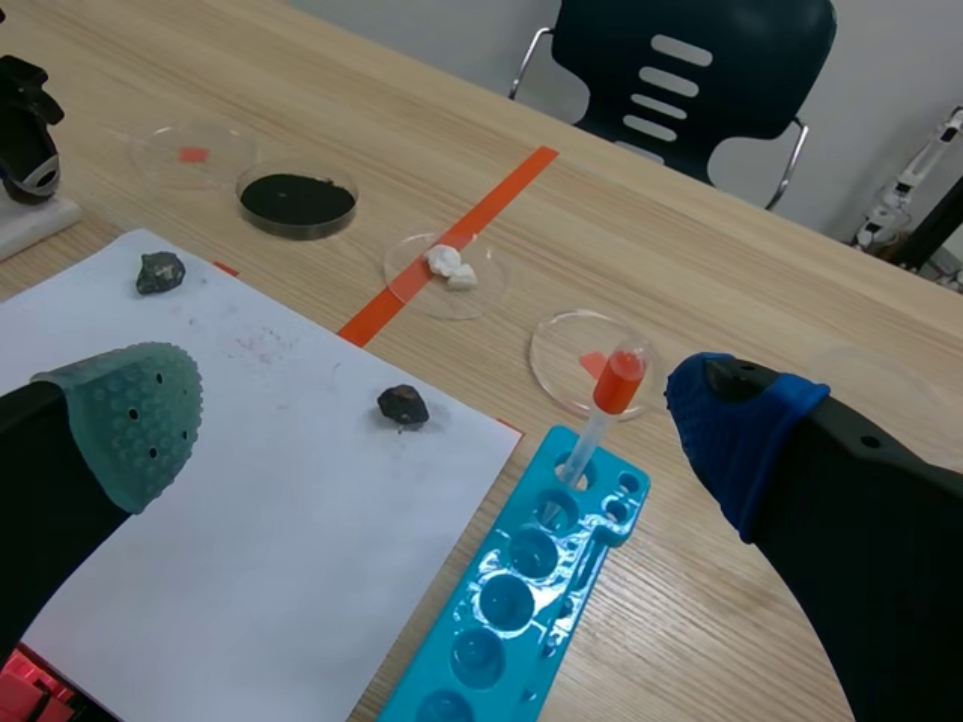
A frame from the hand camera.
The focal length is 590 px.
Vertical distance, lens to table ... 0.277 m
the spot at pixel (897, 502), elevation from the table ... 0.224 m
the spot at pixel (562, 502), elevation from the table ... 0.069 m
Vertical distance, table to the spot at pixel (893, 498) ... 0.224 m
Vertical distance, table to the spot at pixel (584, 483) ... 0.063 m
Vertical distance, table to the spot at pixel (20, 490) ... 0.199 m
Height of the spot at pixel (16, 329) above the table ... 0.000 m
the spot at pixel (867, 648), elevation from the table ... 0.207 m
